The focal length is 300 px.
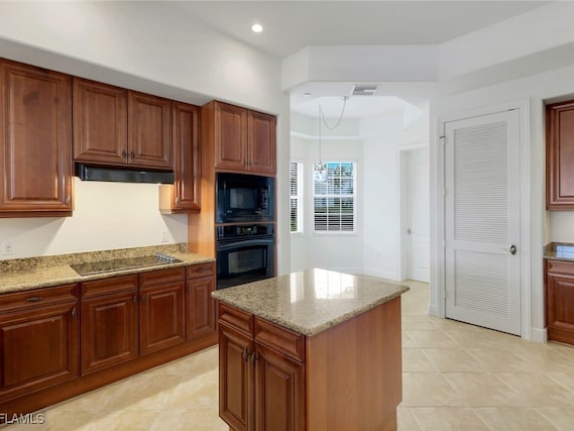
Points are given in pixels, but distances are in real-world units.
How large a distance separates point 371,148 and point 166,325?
4.81m

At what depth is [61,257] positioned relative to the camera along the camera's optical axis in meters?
2.77

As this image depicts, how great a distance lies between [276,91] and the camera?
3.64m

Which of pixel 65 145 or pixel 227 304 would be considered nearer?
pixel 227 304

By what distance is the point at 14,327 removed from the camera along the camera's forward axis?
211 cm

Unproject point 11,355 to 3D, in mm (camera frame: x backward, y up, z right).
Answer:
(-2111, -939, -1844)

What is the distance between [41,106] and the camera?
95.0 inches

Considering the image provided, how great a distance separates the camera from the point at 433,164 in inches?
152

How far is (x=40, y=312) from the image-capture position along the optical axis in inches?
86.8

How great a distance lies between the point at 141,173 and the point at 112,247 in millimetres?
828

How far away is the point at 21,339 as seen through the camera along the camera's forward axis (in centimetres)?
214

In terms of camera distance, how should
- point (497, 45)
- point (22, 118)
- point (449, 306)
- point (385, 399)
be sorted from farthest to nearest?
point (449, 306) > point (497, 45) > point (22, 118) > point (385, 399)

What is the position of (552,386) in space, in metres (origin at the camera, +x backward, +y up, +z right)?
(-2.34, -1.35, 2.10)

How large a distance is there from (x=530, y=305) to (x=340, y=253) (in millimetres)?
3439

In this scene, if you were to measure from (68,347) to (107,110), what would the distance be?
194 cm

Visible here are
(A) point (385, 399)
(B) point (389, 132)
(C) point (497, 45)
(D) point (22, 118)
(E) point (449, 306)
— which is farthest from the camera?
(B) point (389, 132)

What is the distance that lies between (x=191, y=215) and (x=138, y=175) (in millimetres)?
825

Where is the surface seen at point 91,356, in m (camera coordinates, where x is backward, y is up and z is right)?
(-2.43, -1.10, -1.52)

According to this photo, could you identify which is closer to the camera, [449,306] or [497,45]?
[497,45]

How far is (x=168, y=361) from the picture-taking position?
292 centimetres

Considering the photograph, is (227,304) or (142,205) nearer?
(227,304)

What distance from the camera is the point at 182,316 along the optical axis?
9.68ft

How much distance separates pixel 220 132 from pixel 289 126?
3.26 ft
